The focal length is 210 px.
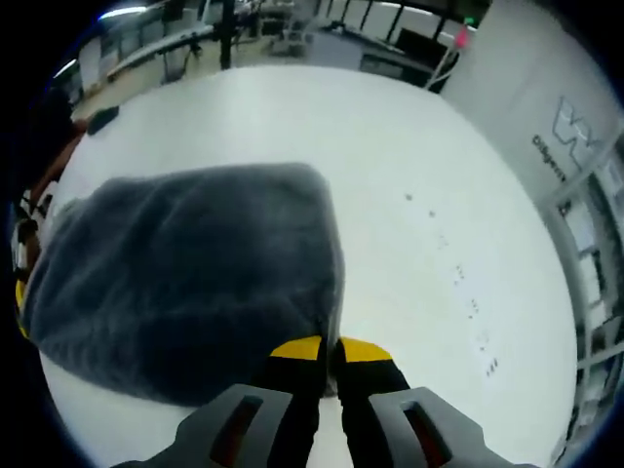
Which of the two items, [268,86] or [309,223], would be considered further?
[268,86]

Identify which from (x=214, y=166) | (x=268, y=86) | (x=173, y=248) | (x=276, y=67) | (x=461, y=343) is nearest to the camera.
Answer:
(x=173, y=248)

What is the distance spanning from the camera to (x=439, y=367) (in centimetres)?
14.0

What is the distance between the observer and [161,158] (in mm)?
175

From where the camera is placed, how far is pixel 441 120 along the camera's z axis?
0.40 meters

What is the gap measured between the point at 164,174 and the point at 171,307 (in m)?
0.15

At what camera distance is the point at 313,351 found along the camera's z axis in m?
0.09

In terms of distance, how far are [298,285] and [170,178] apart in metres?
0.15

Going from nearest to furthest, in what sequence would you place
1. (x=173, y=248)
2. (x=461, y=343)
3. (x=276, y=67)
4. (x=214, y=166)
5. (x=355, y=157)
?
1. (x=173, y=248)
2. (x=461, y=343)
3. (x=214, y=166)
4. (x=355, y=157)
5. (x=276, y=67)

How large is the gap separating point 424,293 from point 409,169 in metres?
0.17

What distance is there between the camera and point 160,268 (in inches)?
4.46

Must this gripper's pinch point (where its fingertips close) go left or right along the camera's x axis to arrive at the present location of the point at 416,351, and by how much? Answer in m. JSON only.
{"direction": "right", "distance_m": 0.066}

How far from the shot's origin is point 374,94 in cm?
36.7

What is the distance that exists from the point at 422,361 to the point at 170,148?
352mm

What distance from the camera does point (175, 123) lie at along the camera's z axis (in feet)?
0.68

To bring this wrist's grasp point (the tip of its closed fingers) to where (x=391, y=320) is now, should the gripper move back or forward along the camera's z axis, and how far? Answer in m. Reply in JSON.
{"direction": "forward", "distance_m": 0.025}

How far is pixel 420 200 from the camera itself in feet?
0.73

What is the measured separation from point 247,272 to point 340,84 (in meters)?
0.44

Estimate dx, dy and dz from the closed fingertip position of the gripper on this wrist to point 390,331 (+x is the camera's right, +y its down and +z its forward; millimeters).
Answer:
(41, 15, 21)

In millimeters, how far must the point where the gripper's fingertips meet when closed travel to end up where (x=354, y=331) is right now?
22

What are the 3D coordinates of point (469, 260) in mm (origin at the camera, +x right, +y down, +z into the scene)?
(172, 21, 202)

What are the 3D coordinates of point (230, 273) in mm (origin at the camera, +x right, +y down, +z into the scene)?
(-62, 20, 126)

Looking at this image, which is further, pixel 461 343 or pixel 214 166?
pixel 214 166

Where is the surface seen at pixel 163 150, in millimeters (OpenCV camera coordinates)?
(-201, -115, 181)

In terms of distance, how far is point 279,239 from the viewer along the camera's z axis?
0.472 feet

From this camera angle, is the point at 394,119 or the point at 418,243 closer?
the point at 418,243

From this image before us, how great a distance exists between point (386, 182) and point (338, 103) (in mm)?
192
